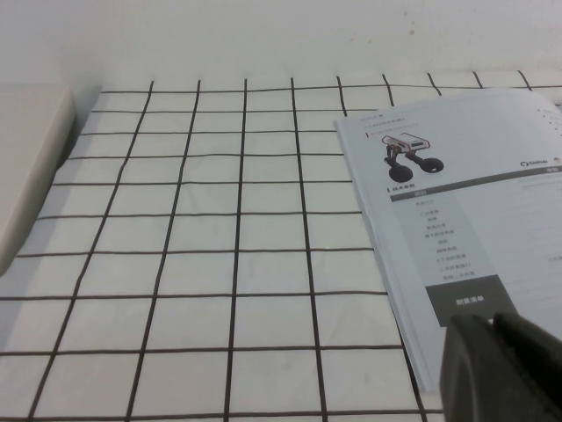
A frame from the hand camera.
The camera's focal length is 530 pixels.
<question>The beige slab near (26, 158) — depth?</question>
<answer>Estimated at 46.3 centimeters.</answer>
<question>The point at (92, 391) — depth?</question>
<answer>Estimated at 29.4 centimeters.</answer>
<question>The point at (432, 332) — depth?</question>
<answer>Estimated at 31.7 centimeters.</answer>
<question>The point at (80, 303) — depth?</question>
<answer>Estimated at 34.3 centimeters.</answer>
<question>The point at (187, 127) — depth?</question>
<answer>Estimated at 50.4 centimeters.</answer>
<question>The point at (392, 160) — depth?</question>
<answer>Estimated at 45.0 centimeters.</answer>
